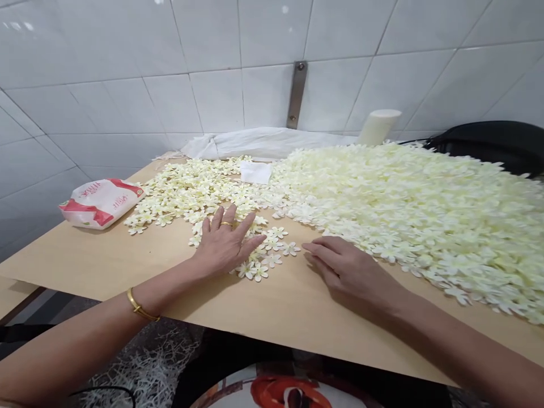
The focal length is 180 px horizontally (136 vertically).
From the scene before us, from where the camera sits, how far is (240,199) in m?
0.404

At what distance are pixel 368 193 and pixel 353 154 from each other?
0.391 ft

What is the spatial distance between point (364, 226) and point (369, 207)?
1.75 inches

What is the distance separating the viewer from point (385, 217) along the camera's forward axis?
33.3 centimetres

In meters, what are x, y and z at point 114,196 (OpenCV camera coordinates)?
(-0.332, -0.022, 0.324)

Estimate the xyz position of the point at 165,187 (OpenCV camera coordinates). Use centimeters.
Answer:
(-26.2, -5.4, 40.1)

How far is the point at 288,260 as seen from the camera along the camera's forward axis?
29.7 centimetres

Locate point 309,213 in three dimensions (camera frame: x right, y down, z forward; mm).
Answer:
(70, 26, 363)

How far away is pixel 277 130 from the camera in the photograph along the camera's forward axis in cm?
54.0

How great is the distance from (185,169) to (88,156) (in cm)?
69.6

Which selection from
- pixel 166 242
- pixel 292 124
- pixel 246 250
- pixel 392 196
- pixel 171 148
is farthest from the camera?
pixel 171 148

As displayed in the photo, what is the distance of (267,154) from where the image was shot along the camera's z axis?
1.868 ft

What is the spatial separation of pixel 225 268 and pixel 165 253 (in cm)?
12.8

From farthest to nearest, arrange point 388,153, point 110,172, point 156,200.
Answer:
point 110,172, point 388,153, point 156,200

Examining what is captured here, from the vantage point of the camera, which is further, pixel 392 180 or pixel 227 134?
pixel 227 134

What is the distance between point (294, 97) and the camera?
50.2 centimetres

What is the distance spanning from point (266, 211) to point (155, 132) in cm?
61.1

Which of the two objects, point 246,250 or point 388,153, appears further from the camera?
point 388,153

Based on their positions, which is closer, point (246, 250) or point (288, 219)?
point (246, 250)

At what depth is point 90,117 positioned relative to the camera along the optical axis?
0.564m

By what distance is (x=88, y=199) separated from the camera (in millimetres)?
295

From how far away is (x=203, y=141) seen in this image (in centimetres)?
54.8

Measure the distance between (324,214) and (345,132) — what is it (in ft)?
1.261
